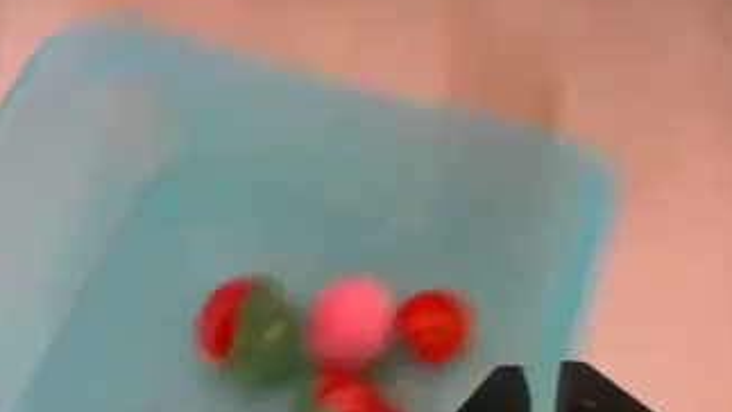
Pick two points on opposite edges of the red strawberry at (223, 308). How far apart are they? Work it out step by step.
True size ≈ 2.8 cm
Endpoints: (204, 357), (235, 280)
Apparent size = √((235 - 204)² + (357 - 280)²) = 83 px
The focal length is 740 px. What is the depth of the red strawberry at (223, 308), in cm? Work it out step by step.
Distance = focal length · true size / apparent size = 740 · 2.8 / 83 = 25.0 cm
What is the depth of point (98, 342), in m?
0.263
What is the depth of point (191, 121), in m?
0.300
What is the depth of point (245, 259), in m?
0.277
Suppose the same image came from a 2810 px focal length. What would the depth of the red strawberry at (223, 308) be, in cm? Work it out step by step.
Distance = focal length · true size / apparent size = 2810 · 2.8 / 83 = 94.8 cm
